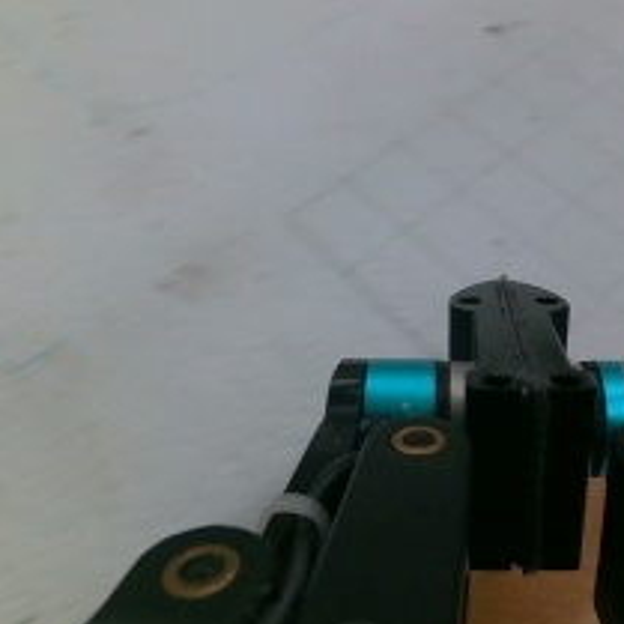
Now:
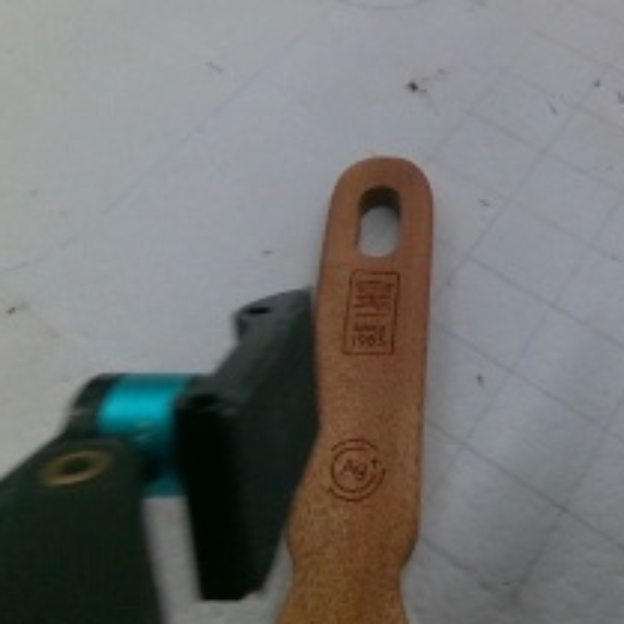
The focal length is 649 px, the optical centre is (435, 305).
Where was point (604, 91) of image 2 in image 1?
out of view
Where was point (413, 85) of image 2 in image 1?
[492, 29]
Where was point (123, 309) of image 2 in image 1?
[221, 145]
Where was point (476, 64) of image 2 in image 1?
[551, 21]
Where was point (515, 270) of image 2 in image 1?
[548, 170]
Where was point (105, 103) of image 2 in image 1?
[241, 7]
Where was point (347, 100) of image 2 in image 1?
[436, 31]
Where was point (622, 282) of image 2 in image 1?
out of view
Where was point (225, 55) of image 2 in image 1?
out of view
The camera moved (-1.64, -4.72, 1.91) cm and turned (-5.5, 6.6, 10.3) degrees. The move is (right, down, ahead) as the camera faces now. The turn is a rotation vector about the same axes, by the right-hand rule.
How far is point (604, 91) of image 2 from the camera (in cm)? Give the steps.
In image 1: out of view, so can't triangulate
Estimated depth ≈ 18.1 cm
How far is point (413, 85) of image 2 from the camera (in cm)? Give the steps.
In image 1: (492, 29)
Lens distortion: small
With the camera's turn undone = (492, 29) rotated by (5.5, -6.6, -10.3) degrees = (360, -47)
Disparity in y = -47 - 85 = -132 px
Pixels from centre = -47 - 305 = -352 px
Depth = (focal length · move down - pixels from centre · move ahead) / disparity = (649 · (-4.72) - (-352) · 1.91) / (-132) = (-3063.28 - (-672.32)) / (-132) = -2390.96 / (-132) = 18.1 cm
